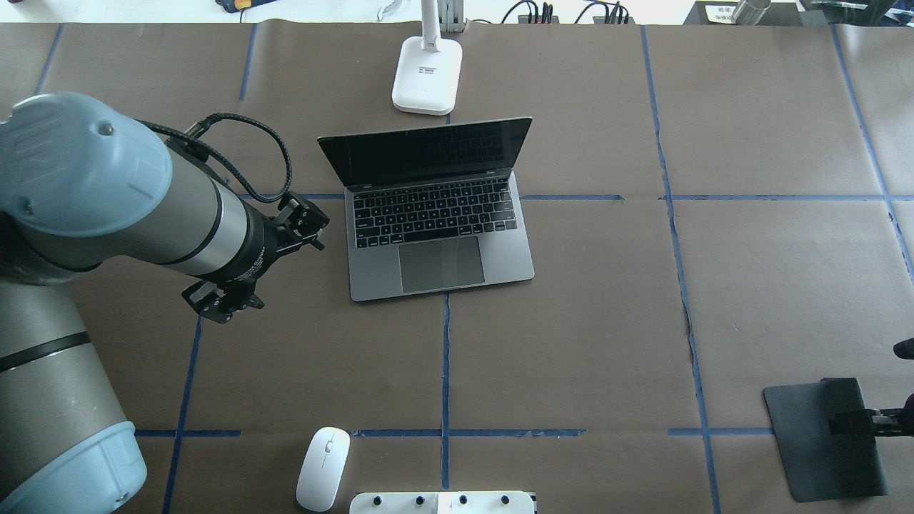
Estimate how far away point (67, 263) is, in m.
0.296
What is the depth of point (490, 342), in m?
0.804
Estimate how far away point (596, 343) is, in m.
0.807
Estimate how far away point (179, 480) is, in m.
0.731
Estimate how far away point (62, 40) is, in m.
1.022
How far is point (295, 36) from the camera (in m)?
1.025
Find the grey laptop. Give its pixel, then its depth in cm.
(390, 180), 89.5 cm
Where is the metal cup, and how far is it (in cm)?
(750, 12), 107.5 cm
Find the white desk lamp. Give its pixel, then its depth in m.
(426, 78), 0.966 m
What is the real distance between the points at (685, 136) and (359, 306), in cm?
68.0
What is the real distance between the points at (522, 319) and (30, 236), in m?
0.653
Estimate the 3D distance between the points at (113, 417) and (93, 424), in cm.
1.5
